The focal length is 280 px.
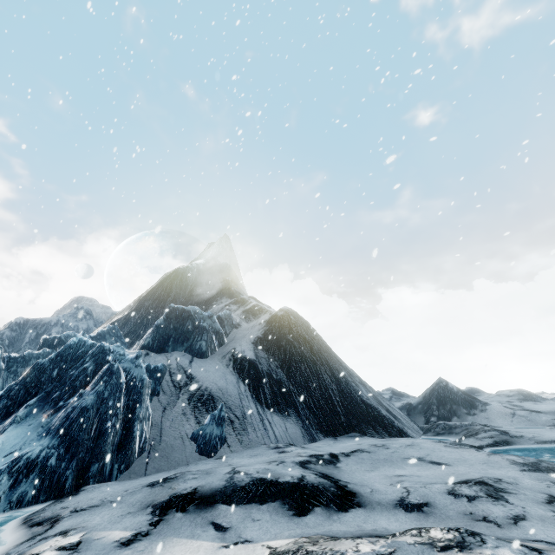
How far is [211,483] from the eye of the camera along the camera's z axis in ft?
23.9

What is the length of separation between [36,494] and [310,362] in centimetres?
1548

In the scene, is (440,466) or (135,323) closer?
(440,466)

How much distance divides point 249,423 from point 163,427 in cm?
407

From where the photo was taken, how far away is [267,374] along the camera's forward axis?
18.5 m

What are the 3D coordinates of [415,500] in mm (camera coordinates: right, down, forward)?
(3080, 4973, 6180)

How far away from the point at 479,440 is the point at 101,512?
16.8 metres

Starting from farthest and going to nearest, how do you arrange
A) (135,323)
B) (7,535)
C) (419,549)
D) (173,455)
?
(135,323) > (173,455) > (7,535) > (419,549)

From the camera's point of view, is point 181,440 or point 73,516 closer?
point 73,516

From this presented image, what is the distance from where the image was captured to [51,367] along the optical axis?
1312 cm

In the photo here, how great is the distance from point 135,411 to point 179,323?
990 cm

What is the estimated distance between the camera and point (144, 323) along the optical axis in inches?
1351

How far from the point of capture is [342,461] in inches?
398

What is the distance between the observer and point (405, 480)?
771cm

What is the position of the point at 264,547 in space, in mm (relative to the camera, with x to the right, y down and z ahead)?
(-223, 4483, 4605)

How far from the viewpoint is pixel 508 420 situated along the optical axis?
22219mm

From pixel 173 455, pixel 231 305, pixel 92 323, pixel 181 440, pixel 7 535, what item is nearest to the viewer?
pixel 7 535

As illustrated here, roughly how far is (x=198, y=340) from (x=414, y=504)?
56.6ft

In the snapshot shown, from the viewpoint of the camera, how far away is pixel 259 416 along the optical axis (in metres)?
14.9

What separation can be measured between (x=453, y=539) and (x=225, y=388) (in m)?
13.9

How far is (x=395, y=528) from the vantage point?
17.3 ft

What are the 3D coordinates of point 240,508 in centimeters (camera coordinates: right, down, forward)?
(-80, 500, 601)

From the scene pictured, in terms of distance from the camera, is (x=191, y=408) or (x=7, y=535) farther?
(x=191, y=408)
